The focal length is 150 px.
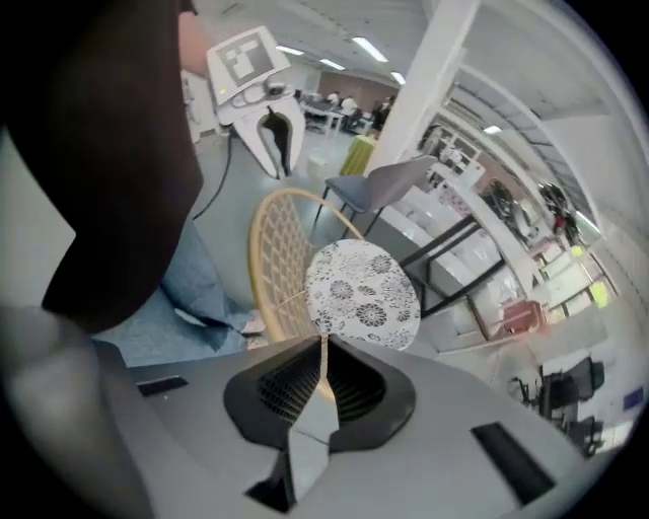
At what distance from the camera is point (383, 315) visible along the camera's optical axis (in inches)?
17.68

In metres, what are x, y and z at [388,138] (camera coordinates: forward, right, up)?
(1.020, 0.524, 1.009)

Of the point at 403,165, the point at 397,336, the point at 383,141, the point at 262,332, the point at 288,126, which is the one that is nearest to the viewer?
the point at 288,126

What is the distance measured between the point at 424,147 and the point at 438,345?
1763mm

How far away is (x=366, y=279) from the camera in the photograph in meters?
0.52

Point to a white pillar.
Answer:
[436, 72]

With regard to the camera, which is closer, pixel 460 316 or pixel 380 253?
pixel 380 253

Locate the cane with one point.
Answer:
(271, 258)

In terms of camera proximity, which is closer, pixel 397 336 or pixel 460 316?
pixel 397 336

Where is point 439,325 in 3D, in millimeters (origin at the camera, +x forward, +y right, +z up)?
(1051, 954, -553)

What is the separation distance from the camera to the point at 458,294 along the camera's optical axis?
739 millimetres

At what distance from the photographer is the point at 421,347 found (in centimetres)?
91.6

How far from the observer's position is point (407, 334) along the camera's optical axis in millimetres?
398

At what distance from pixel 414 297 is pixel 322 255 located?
1.185ft

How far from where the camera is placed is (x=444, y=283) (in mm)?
1288

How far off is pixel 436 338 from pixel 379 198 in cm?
114.3

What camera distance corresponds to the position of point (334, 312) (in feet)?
1.39

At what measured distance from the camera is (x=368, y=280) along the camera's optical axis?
1.702ft

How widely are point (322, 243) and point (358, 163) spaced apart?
203.7cm
